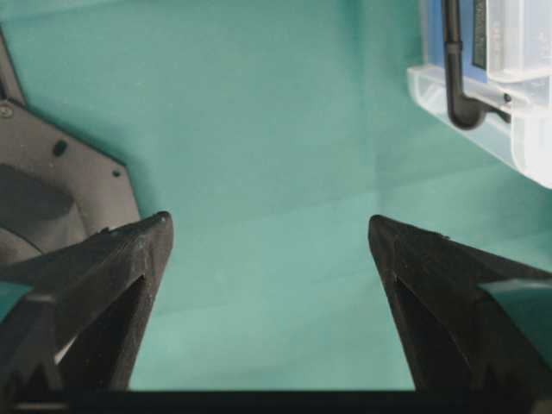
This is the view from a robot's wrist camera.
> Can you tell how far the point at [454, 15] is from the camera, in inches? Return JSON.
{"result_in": 11.6}
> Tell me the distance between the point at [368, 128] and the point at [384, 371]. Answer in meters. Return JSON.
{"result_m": 0.243}
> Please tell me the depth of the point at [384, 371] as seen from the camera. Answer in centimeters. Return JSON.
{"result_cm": 52.2}
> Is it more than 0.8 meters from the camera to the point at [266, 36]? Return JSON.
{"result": false}
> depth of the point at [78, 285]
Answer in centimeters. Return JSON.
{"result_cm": 10.4}
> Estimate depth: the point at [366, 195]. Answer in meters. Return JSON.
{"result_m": 0.444}
